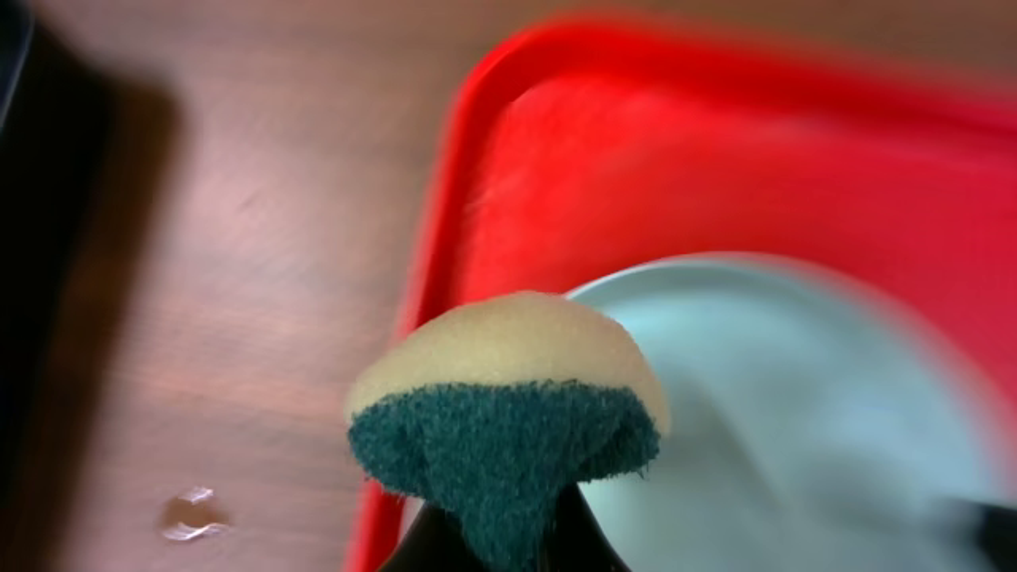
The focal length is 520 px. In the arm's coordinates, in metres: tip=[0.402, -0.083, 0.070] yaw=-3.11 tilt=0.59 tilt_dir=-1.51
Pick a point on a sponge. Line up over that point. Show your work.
Sponge: at (504, 421)
Spot straight below the gripper: (504, 470)
Gap right in the picture ~ 0.001 m
Gap up in the picture ~ 0.012 m
Picture right, in the arm's axes = (cos(yaw), sin(yaw)) = (cos(-3.11), sin(-3.11)) = (-1.000, -0.032)
Picture up, in the arm's axes = (-sin(yaw), cos(yaw)) = (0.032, -1.000)
Move = gap right * picture right + gap up * picture up = 0.001 * (-1.000, -0.032) + 0.012 * (0.032, -1.000) = (-0.001, -0.012) m
Goal = tip + move = (0.402, -0.083) + (-0.001, -0.012) = (0.401, -0.095) m
Length of the move = sqrt((-0.001)**2 + (-0.012)**2) = 0.012 m
Lined up to begin with (within 0.02 m)? 0.012 < 0.02, so yes
